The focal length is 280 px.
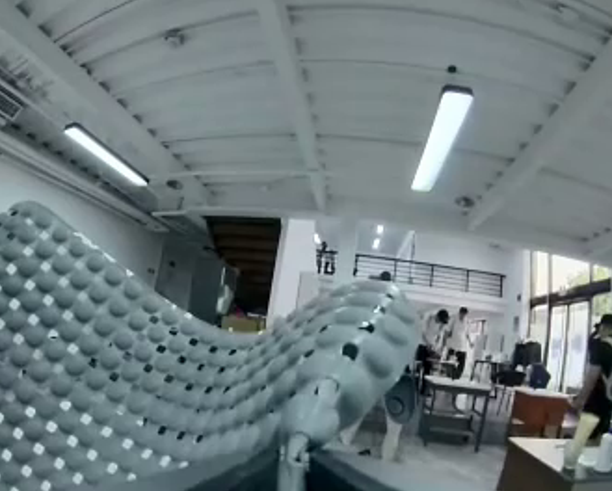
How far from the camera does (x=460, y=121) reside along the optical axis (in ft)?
5.451

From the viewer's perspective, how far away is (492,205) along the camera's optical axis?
8.981 ft

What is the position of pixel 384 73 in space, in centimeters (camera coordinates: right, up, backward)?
(52.3, 118.7, -183.6)

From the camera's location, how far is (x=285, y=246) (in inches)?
156.69

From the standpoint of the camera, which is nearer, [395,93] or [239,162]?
[395,93]

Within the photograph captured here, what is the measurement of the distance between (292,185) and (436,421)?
11.194ft

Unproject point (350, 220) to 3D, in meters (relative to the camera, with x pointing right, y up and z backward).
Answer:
(0.568, 0.328, -3.643)

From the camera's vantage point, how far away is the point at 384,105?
2116 millimetres

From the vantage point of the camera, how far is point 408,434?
290.5 centimetres

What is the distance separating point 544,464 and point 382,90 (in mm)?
2348

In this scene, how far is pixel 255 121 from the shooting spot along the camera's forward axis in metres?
2.524

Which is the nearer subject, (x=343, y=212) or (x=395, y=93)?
(x=395, y=93)

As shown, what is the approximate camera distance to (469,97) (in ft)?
4.850

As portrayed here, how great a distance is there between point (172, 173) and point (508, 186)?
346.6cm

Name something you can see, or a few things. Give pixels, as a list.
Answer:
- mat (71,350)

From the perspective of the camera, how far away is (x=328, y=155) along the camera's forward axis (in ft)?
9.452

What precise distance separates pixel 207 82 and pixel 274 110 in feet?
1.901

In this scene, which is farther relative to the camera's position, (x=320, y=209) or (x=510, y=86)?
(x=320, y=209)
